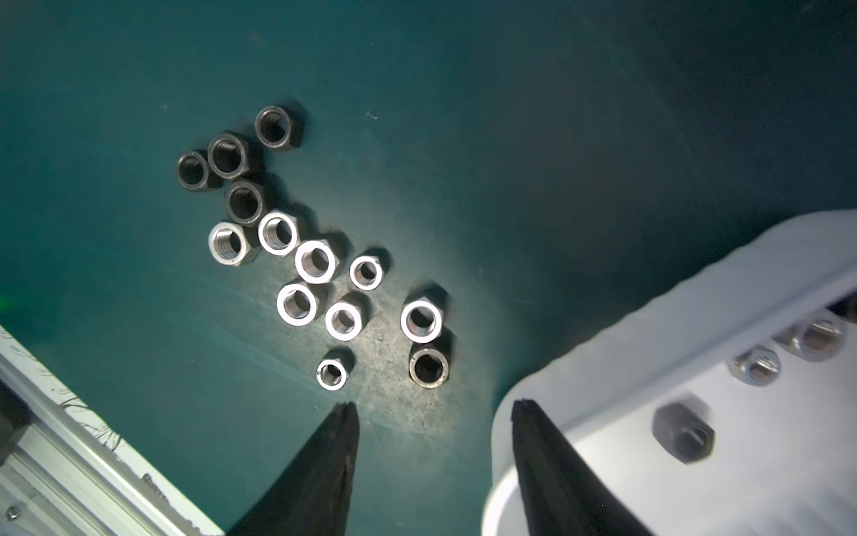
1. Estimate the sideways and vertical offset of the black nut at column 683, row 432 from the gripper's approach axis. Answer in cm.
right 14.1, down 6.9
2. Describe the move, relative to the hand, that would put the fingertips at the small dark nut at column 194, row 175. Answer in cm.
left 13.9, up 5.2, forward 11.1
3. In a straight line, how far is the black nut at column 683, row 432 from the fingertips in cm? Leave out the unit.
16.5
